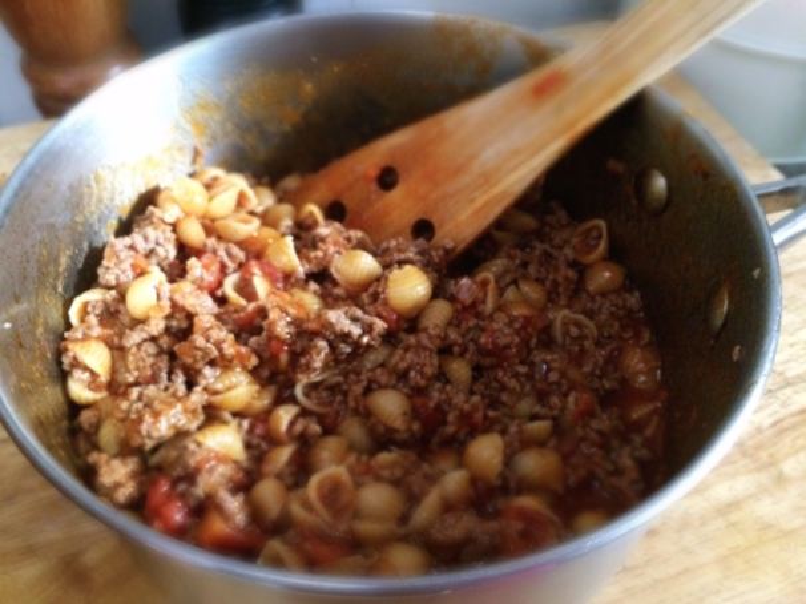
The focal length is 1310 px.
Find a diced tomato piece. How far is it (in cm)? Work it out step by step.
Position in the image: (226, 535)
Endpoints: (198, 526), (262, 546)
Size in the image = √((262 - 198)² + (546 - 526)²) = 67 px
Actual size ≈ 1.7 cm
Depth = focal length · actual size / size in the image = 1310 · 1.7 / 67 = 33.2 cm
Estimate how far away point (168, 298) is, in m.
0.376
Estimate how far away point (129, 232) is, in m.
0.400
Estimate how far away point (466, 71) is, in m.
0.409
